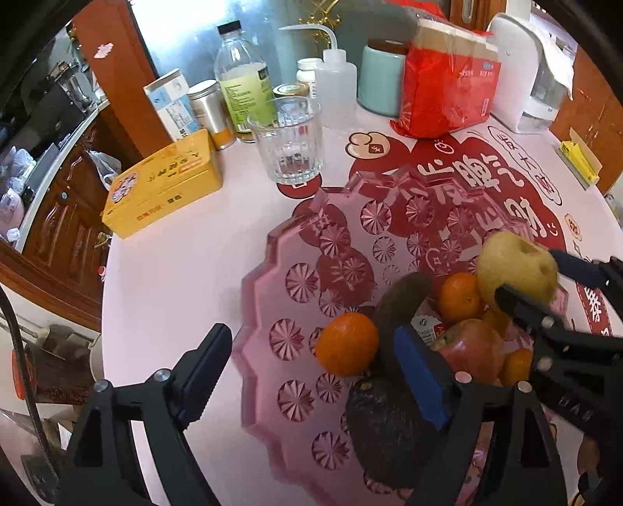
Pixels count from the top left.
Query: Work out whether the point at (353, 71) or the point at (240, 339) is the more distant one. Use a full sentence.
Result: Seen from the camera, of the point at (353, 71) and the point at (240, 339) the further one is the point at (353, 71).
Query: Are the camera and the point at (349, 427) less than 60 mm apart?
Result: No.
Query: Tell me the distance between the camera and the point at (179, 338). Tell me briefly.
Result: The depth at the point at (179, 338) is 207 mm.
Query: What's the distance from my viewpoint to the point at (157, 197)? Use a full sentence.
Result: The range from the camera to the point at (157, 197) is 255 mm.
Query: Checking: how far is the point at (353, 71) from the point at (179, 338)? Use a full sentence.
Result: The point at (179, 338) lies at a distance from the point at (353, 71) of about 403 mm.
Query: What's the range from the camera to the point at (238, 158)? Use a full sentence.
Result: From the look of it, the point at (238, 158) is 318 mm from the camera.
